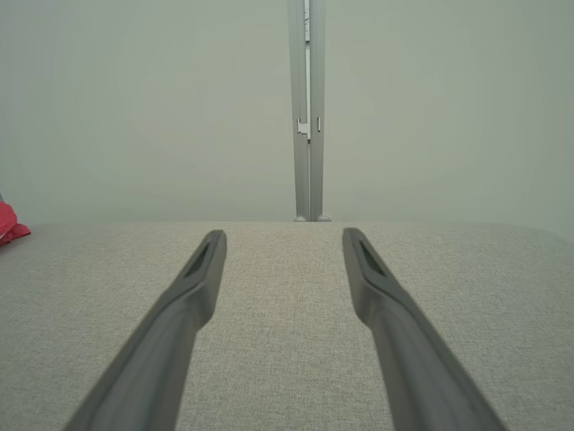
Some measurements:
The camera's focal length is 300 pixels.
Measured from the camera, the spot at column 200, row 376 is 0.240 m away.
Given the spot at column 518, row 35 and the spot at column 354, row 342, the farther one from the lens is the spot at column 518, row 35.
Ranking the spot at column 331, row 229 and the spot at column 23, row 215 by depth, the farther comes out as the spot at column 23, row 215.
The camera is separated from the spot at column 567, row 41 by 0.604 m.
The distance between the lens and the spot at column 387, row 130 is 0.718 m.
Between the spot at column 331, row 229 and the spot at column 200, row 376, the distance is 0.306 m.
